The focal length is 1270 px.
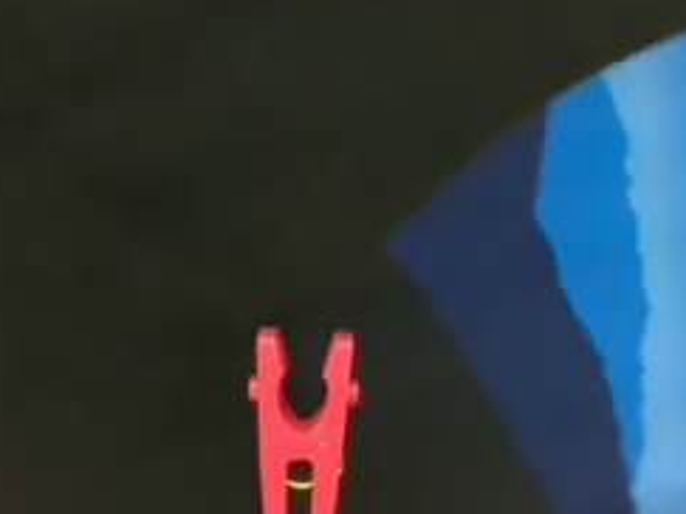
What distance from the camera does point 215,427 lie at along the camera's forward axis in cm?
30.2

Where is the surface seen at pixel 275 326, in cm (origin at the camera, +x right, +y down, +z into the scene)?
(-1.6, 1.6, 29.9)

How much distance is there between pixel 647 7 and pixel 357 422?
0.118 m

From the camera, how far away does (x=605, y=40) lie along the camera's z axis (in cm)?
29.5

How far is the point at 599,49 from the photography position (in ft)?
0.967

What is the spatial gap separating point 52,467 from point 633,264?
0.145m

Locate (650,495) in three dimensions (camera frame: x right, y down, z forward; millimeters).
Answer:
(74, 58, 313)

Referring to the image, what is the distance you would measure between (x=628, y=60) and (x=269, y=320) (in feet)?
0.337

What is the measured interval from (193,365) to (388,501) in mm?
57

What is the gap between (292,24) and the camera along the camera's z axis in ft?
0.945

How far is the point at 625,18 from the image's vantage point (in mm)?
294

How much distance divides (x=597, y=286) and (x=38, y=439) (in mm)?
137

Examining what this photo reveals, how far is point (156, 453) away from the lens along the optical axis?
30.2 cm

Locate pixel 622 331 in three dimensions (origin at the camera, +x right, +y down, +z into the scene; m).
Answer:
(0.066, 0.018, 0.306)

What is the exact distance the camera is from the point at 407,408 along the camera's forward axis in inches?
12.00

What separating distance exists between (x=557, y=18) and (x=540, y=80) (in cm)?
1.5

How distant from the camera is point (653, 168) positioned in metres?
0.300

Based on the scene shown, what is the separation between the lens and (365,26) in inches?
11.40
